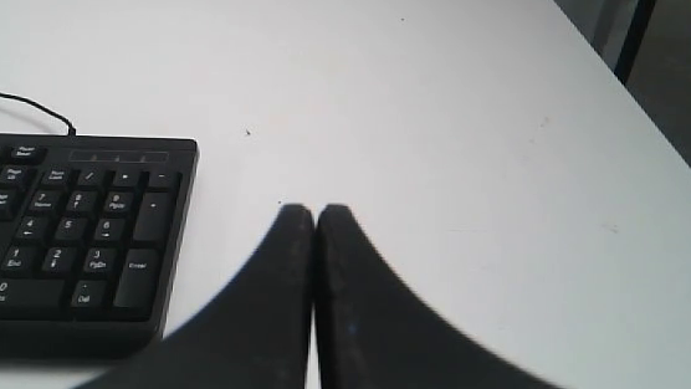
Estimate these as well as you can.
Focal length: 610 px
**would 21 centimetres of forward travel leave the gripper short of the keyboard at (47, 240)**
No

**Is the target, the keyboard at (47, 240), left or right of where the fingers are?**
Left

